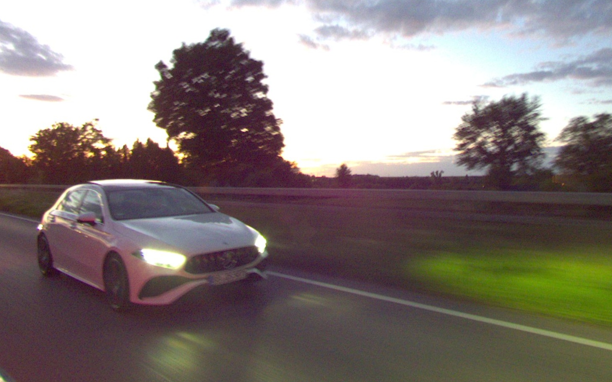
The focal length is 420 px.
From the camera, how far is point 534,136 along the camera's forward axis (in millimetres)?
54759

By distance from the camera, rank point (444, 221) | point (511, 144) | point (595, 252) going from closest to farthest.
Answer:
point (595, 252), point (444, 221), point (511, 144)

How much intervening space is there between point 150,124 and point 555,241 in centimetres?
3669

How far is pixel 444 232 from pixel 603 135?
6505cm

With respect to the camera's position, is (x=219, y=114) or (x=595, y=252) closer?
(x=595, y=252)

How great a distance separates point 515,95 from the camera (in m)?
55.8

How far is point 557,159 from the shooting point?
218 feet

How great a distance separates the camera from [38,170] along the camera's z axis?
7006 cm

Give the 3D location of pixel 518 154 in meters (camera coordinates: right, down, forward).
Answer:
(27.91, -4.70, 53.18)

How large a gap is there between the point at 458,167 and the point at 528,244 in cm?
5983

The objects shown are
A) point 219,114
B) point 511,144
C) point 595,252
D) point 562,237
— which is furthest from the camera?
point 511,144

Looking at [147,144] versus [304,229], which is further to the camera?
[147,144]

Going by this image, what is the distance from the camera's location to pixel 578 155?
192 feet

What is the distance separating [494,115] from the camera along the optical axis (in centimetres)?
5630

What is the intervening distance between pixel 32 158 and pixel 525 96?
8574 cm

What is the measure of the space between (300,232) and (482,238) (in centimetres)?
353

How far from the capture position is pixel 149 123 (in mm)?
37854

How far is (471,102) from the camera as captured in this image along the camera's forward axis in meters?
58.2

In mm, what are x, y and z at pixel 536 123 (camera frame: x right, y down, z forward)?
(30239, -8618, 52676)

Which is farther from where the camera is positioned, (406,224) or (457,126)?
(457,126)

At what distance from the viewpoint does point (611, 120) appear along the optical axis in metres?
56.9

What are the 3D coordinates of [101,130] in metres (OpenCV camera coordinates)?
(-29.33, -8.55, 62.43)

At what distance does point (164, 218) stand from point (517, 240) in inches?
208
